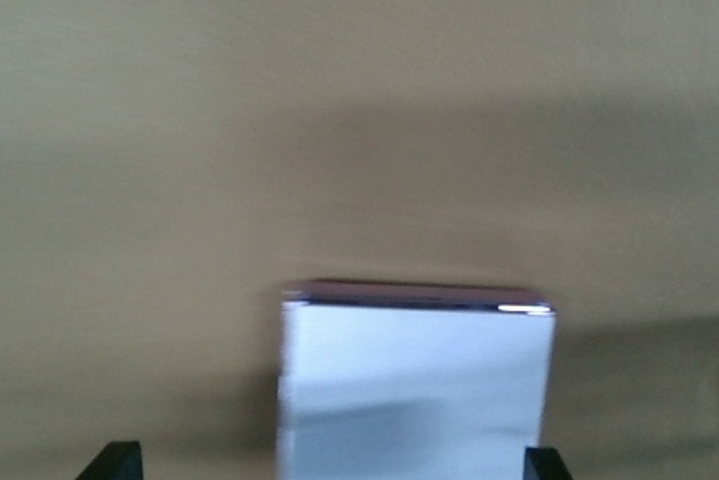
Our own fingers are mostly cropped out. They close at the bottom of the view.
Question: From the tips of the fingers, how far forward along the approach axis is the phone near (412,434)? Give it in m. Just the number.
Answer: 0.031

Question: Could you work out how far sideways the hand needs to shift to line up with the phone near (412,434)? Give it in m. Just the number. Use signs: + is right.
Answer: 0.020

